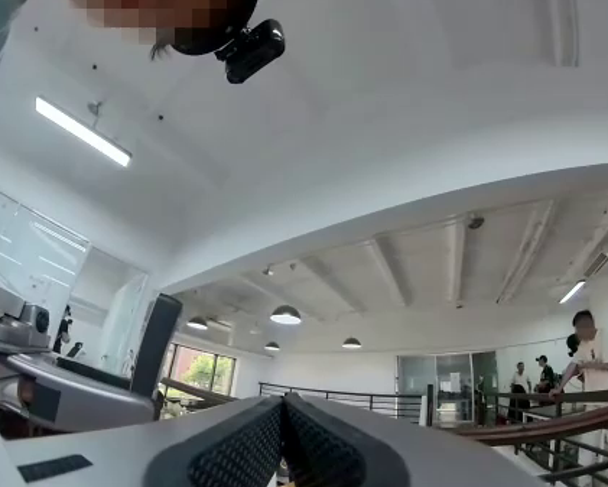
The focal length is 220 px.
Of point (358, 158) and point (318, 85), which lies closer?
point (358, 158)

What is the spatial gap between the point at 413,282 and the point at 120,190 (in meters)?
6.003

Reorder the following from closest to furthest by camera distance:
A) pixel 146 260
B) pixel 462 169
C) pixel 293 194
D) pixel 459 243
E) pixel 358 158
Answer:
pixel 462 169
pixel 358 158
pixel 293 194
pixel 146 260
pixel 459 243

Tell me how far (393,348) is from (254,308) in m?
4.147

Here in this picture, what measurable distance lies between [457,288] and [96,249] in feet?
22.100

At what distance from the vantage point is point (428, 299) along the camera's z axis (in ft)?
17.540

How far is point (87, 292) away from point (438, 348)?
7.468 metres

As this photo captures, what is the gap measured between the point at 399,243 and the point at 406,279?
4.420ft

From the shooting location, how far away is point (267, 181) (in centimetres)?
234.3

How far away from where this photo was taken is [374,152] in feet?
5.411

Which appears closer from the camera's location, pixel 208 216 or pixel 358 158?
pixel 358 158

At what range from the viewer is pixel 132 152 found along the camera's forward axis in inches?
100.29

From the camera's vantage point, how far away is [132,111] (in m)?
2.150

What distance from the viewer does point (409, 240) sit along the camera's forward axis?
3.750 meters

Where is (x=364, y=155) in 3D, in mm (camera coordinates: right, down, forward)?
(473, -695, 1694)

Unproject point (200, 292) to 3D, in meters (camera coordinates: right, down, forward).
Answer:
(-2.968, 1.335, 5.699)

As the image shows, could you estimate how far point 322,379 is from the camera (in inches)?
223.13

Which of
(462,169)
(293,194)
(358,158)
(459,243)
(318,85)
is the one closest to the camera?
(462,169)

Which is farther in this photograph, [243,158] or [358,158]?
[243,158]

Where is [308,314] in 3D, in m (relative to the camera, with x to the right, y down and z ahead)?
(0.145, 2.059, 6.159)

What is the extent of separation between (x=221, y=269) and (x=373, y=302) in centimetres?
477.9

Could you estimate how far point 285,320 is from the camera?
328.8cm

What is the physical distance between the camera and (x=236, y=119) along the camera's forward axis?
244.6 centimetres
